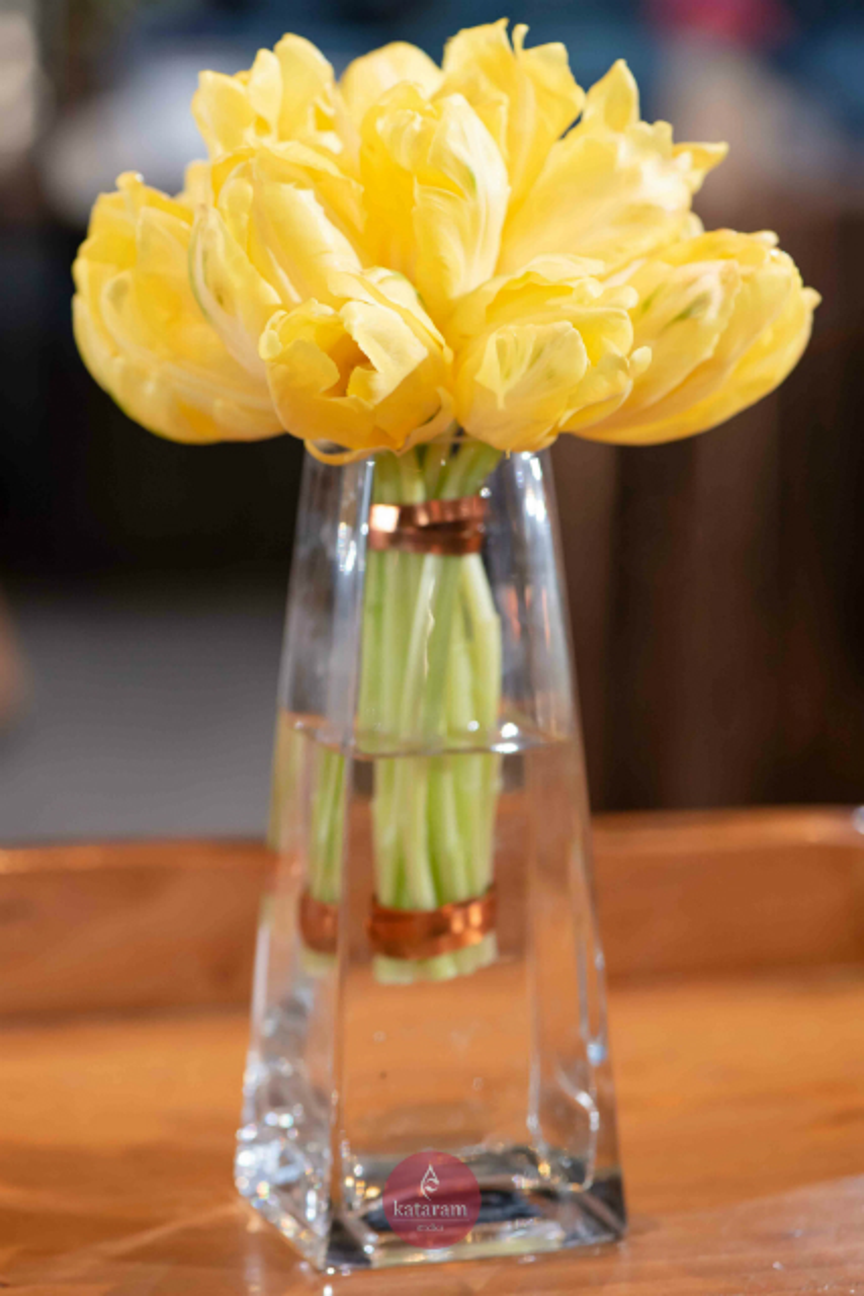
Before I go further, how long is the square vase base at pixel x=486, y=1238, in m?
Roughly 0.087 m at its longest.
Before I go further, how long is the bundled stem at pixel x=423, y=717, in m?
Roughly 0.139 m at its longest.
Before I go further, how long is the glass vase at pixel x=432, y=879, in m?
Roughly 0.215 m at its longest.
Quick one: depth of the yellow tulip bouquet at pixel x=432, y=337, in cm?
Estimated at 44.7 cm.
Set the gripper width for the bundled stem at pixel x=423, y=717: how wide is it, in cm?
About 3.6 cm across.
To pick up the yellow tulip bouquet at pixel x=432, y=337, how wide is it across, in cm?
18.4 cm wide.
